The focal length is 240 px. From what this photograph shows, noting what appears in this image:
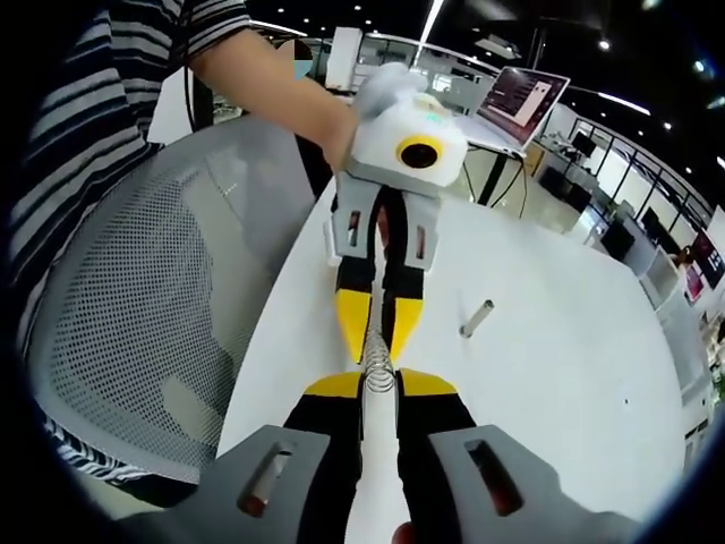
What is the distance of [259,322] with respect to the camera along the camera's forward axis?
22.5 cm

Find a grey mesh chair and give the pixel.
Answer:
[125,306]

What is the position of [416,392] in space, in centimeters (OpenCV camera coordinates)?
(1.7, 4.8, 8.3)

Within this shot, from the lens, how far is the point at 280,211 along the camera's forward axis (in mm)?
321

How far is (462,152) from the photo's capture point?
12.8cm

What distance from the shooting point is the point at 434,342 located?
9.62 inches

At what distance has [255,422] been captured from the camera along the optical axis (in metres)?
0.155

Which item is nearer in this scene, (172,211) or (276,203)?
(172,211)

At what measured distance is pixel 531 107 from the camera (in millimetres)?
387

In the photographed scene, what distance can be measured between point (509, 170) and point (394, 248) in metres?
4.329

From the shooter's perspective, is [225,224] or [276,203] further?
[276,203]

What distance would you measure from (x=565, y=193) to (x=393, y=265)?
5299 mm

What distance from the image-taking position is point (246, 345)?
236 millimetres

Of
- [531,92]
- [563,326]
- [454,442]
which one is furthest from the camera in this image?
[531,92]

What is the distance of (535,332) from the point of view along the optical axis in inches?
10.74

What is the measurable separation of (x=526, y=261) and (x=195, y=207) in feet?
1.701

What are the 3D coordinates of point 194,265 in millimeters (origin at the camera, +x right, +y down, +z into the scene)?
(-178, -3, 194)

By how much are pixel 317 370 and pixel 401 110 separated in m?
0.214
